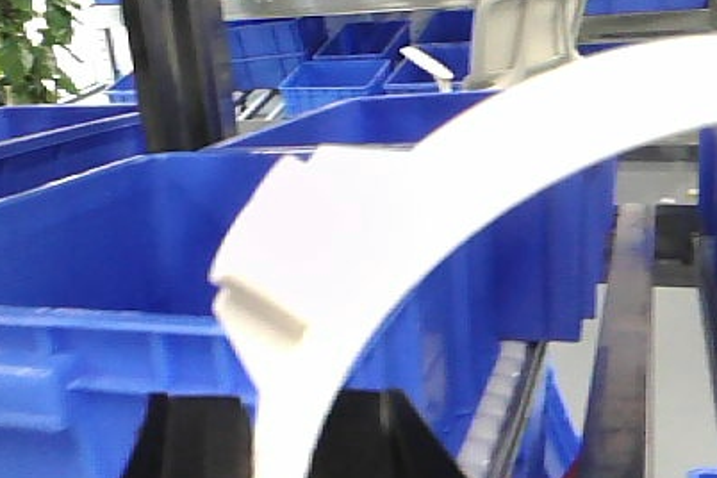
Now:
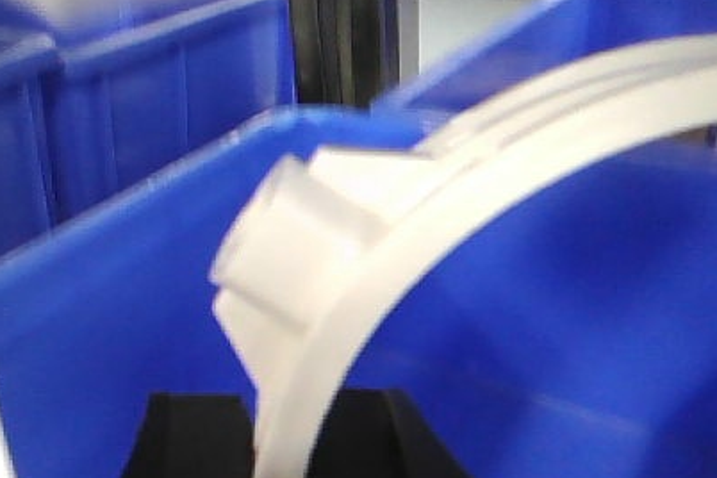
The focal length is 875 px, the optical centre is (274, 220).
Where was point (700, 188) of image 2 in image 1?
hidden
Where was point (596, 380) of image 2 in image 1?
hidden
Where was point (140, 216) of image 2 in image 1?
[48, 197]
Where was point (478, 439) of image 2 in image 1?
hidden
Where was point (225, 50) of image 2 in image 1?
[95, 155]
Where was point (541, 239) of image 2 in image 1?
hidden
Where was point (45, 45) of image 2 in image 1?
out of view
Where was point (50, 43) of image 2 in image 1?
out of view
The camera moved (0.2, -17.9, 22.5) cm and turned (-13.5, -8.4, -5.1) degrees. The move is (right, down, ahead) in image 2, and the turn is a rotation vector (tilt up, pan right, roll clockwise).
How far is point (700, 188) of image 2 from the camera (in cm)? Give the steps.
Same point in image 1: hidden, so can't triangulate
Depth by eye ≈ 42.0 cm
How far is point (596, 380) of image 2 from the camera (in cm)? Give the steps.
Same point in image 1: hidden, so can't triangulate
Depth by eye ≈ 48.4 cm
